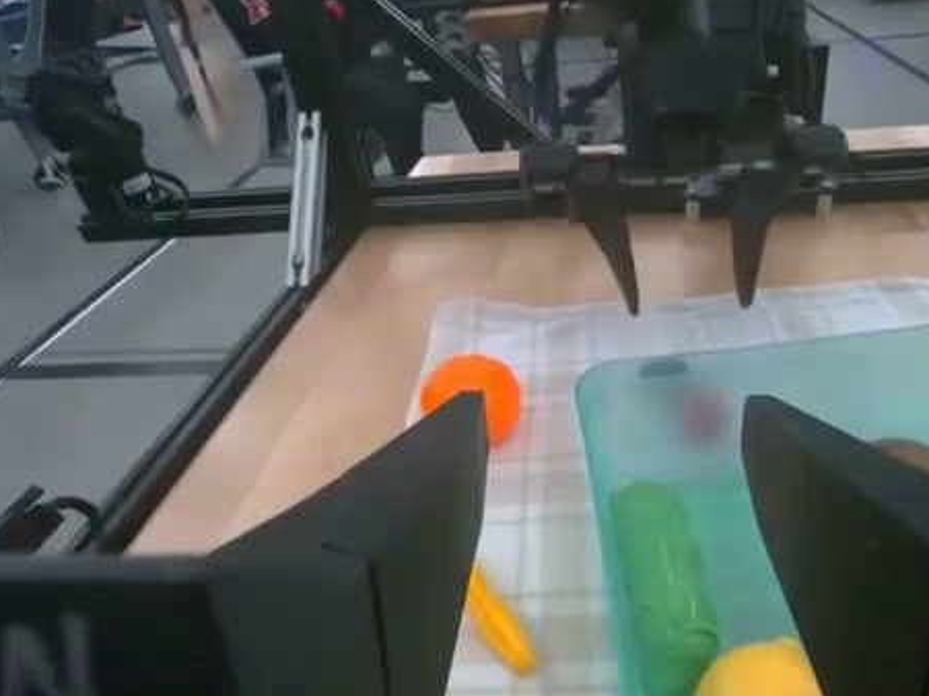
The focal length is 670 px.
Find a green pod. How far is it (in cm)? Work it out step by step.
Pixel: (672, 614)
Opposite edges: (628, 597), (705, 583)
Size in pixels = sqrt((705 - 628)**2 + (597 - 583)**2) = 78 px
True size ~ 2.9 cm
Depth = focal length * true size / size in pixels = 670 * 2.9 / 78 = 24.9 cm
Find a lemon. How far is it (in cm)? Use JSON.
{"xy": [761, 670], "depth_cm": 19.9}
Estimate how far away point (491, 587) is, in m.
0.279
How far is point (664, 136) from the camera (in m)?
0.373
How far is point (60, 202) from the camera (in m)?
3.463
